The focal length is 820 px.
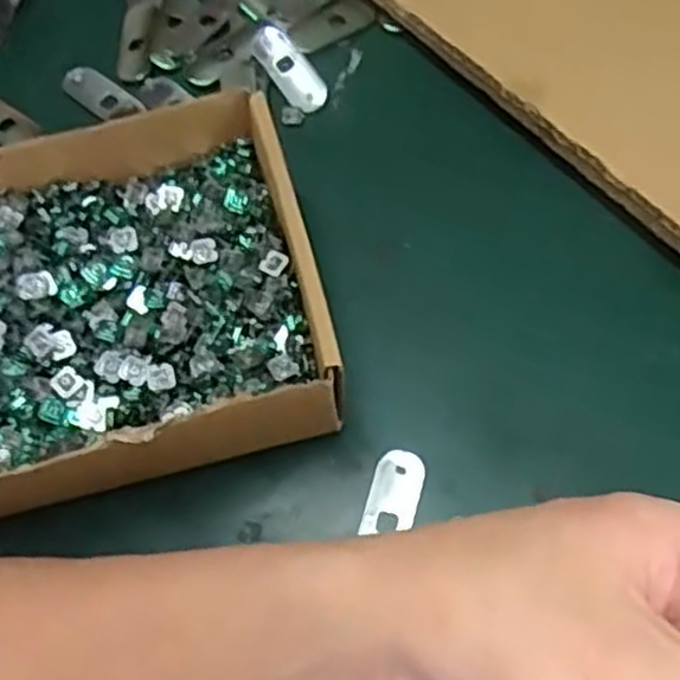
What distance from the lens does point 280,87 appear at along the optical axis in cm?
39.5

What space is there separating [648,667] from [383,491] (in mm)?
134

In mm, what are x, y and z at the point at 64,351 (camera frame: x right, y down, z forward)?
(-105, 4, 315)

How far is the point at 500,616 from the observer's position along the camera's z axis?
0.637 ft

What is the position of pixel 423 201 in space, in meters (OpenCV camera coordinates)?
(0.038, -0.062, 0.368)

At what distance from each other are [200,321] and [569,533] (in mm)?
171

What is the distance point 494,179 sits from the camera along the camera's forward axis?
369mm

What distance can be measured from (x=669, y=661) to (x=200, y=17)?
363 mm

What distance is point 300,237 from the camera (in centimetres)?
29.9

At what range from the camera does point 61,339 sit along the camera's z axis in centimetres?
31.7

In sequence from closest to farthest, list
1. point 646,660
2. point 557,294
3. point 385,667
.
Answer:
point 646,660, point 385,667, point 557,294

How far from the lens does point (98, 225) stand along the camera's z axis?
34.2 cm

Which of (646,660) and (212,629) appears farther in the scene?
(212,629)

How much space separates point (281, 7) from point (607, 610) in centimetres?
33.8

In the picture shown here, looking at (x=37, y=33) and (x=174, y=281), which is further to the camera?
(x=37, y=33)

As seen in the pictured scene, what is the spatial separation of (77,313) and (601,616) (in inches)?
8.90

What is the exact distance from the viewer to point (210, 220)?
1.117 feet

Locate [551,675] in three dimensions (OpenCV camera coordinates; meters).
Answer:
(0.050, 0.079, 0.188)

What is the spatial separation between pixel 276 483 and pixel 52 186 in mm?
156

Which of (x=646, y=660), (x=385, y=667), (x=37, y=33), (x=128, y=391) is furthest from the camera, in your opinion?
(x=37, y=33)

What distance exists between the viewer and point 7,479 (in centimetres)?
26.7

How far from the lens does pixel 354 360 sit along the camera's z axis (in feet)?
1.079

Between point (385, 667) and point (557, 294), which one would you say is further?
point (557, 294)
